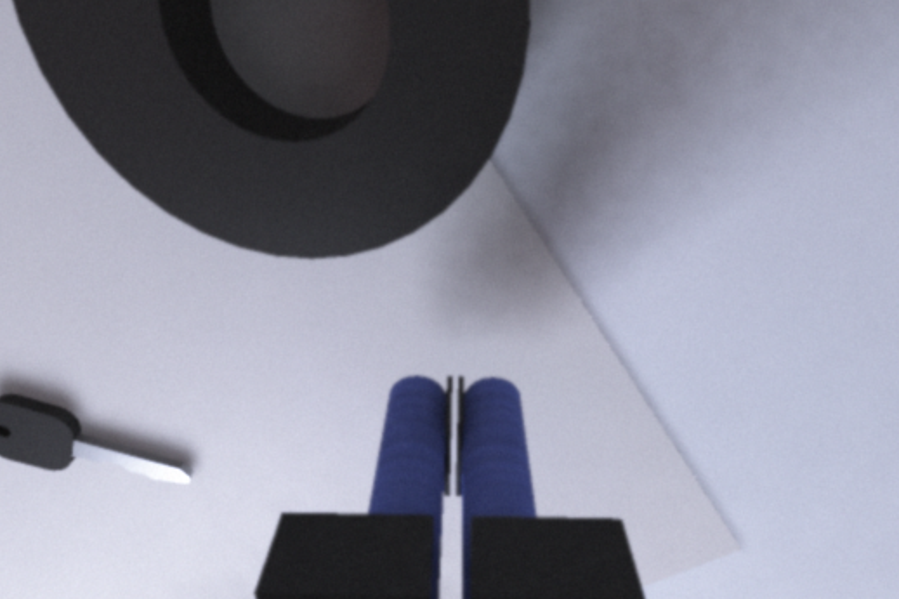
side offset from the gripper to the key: left 9.9 cm
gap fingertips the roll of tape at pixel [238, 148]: 6.5 cm
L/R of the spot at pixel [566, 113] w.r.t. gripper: right
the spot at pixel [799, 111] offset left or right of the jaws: right 6.5 cm
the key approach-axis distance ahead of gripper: 1.1 cm
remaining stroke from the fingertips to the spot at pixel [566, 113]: 1.8 cm
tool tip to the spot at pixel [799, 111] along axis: 1.9 cm
